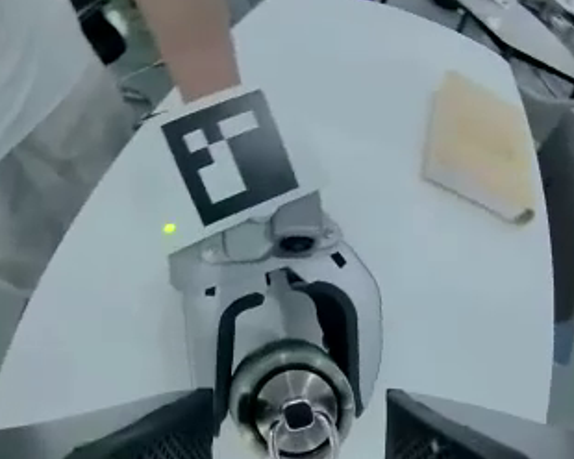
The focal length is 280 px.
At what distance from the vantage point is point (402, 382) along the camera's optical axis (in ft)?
0.803

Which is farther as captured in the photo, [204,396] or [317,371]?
[317,371]

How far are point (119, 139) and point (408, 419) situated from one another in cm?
51.3

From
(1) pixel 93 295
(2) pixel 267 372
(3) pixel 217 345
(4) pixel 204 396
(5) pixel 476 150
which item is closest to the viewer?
(4) pixel 204 396

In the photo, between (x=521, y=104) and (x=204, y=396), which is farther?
(x=521, y=104)

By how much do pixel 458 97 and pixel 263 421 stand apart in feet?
1.569

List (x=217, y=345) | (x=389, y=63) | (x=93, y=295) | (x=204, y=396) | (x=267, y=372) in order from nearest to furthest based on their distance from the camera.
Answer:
1. (x=204, y=396)
2. (x=267, y=372)
3. (x=217, y=345)
4. (x=93, y=295)
5. (x=389, y=63)

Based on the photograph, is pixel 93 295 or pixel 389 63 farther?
pixel 389 63

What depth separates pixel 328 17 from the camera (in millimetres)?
526

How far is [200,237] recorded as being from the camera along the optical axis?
12.7cm

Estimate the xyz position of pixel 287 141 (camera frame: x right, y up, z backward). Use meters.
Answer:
(0.000, 0.043, -0.134)

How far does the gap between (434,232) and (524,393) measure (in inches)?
9.26

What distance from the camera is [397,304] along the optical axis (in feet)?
0.914

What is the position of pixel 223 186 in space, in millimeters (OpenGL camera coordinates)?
(-29, 20, -127)

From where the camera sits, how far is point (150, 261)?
0.882ft

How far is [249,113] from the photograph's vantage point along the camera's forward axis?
12.7 centimetres

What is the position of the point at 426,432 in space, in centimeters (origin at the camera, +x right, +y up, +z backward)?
(3.7, -5.3, -5.8)

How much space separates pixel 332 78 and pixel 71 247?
43.5 centimetres

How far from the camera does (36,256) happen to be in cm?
34.4

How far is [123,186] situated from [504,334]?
49.1 cm

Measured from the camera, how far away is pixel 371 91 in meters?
0.421

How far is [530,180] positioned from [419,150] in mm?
166

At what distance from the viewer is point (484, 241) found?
32.2cm
